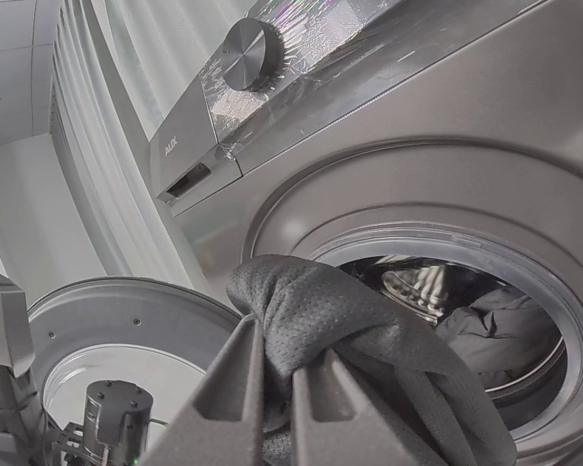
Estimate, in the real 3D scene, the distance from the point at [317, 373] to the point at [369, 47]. About 16.6 centimetres.
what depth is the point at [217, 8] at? About 71.3 centimetres.
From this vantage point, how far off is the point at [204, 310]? About 34.2 centimetres.
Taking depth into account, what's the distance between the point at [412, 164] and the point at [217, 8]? About 95.8 centimetres.
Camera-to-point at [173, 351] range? About 33.1 centimetres.
